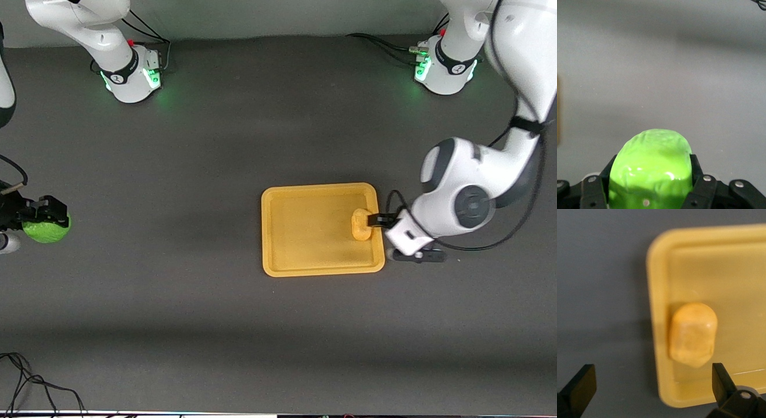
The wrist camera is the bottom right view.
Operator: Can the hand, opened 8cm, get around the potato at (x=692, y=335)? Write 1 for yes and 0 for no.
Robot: 1
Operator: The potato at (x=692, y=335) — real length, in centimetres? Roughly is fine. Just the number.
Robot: 9
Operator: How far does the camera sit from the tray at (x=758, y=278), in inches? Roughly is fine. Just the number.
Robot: 11
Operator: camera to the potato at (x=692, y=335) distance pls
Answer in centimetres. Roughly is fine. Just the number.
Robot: 24
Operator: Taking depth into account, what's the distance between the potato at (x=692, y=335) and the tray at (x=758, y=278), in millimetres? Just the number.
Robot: 128
